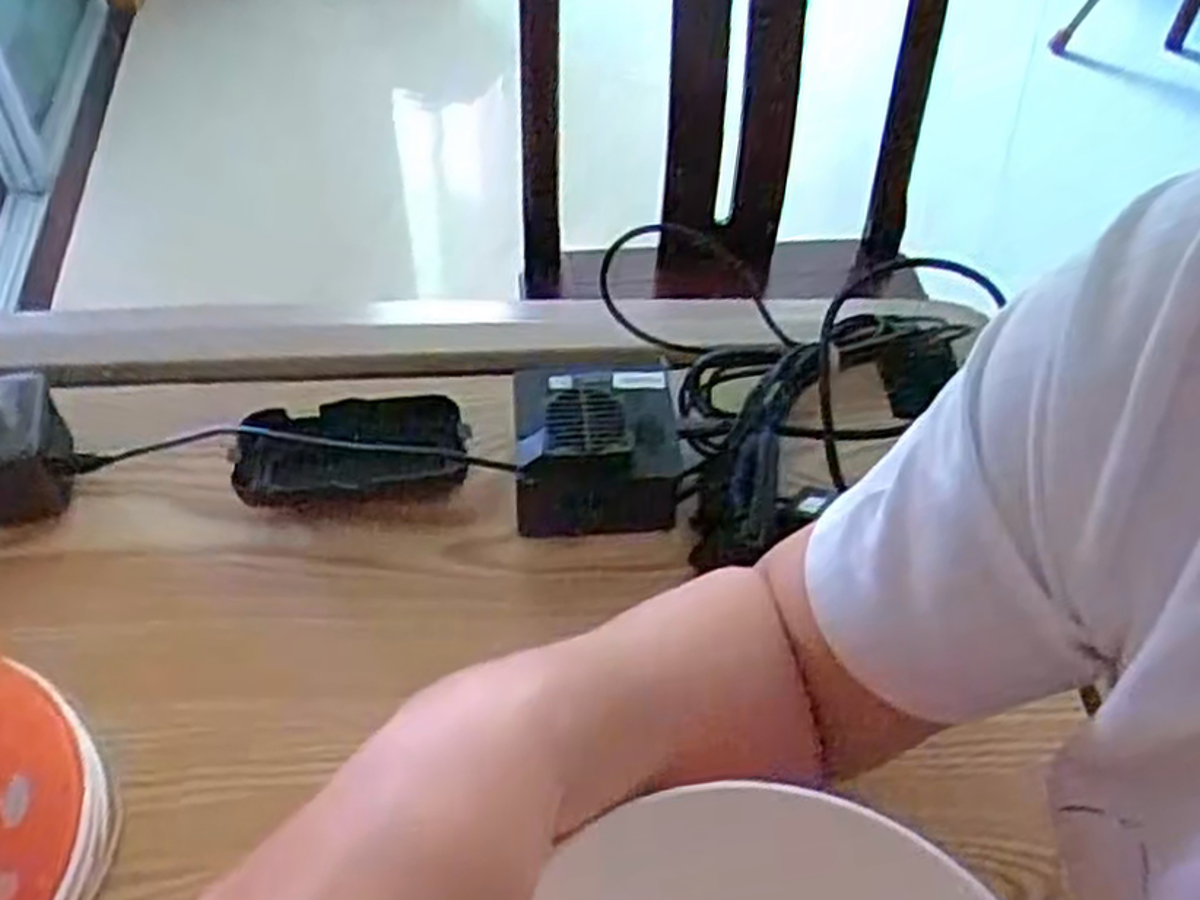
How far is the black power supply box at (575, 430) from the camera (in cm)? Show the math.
Edge pixels: (516, 453), (681, 453)
True size: about 8.1 cm
Apparent size = 681 - 516 = 165 px
Focal length: about 1080 px
Distance from the camera = focal length * true size / apparent size = 1080 * 8.1 / 165 = 53.0 cm
